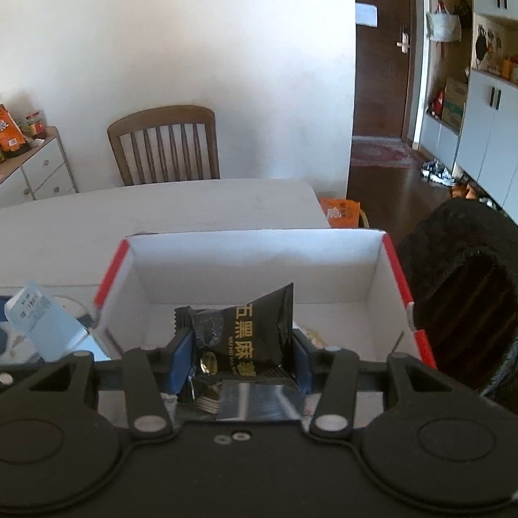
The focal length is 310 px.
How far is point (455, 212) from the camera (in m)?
0.487
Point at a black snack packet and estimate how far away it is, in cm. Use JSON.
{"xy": [247, 339], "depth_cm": 12.4}
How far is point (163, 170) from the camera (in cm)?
123.7
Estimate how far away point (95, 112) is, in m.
1.064
